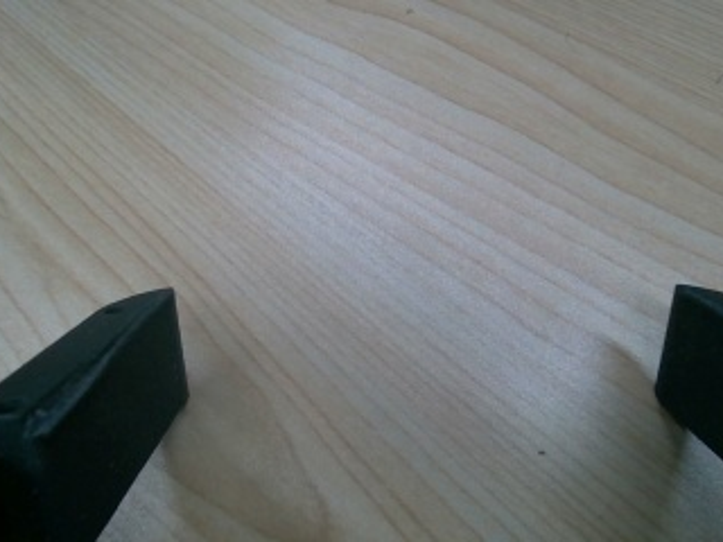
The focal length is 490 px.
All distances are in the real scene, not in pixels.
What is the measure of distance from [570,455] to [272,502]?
3.8cm

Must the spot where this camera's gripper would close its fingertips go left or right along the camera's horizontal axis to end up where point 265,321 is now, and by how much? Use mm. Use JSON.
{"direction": "left", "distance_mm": 26}

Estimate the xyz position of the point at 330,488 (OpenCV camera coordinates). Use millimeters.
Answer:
(-4, 27, 61)

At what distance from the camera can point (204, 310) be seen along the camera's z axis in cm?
7.2

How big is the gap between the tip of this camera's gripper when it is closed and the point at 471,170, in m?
0.039

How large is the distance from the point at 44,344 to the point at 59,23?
0.231ft

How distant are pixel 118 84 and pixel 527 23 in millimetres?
80

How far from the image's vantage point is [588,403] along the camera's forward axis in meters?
0.064

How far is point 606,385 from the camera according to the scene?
0.065 meters

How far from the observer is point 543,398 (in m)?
0.064

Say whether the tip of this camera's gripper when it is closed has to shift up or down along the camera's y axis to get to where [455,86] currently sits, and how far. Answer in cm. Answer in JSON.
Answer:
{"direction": "up", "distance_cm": 4.0}

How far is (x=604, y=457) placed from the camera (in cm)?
6.1

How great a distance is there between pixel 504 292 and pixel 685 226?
3.2 centimetres

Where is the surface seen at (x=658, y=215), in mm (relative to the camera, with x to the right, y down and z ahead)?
(47, -9, 76)

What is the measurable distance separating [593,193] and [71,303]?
0.083m

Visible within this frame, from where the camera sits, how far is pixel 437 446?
6.2 cm

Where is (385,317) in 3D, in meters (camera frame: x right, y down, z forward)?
(0.003, 0.007, 0.070)

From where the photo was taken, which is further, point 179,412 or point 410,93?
point 410,93

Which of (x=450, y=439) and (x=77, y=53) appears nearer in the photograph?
(x=450, y=439)

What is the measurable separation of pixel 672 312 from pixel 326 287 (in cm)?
4.5

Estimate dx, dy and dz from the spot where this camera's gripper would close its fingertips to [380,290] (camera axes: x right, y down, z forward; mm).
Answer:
(-9, -4, -40)

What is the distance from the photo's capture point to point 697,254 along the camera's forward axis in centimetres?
7.3

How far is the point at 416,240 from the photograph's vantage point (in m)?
0.076

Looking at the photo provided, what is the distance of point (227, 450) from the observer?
0.063 m
